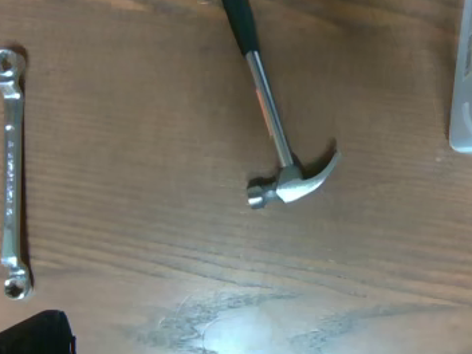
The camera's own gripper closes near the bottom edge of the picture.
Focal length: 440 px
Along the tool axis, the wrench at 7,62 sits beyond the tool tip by 22.9 centimeters.
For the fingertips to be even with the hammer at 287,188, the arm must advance 18.3 centimeters.
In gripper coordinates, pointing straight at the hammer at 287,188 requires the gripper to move down.
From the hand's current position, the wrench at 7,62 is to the left.
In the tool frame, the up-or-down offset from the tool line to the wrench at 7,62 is 1.7 centimeters up.
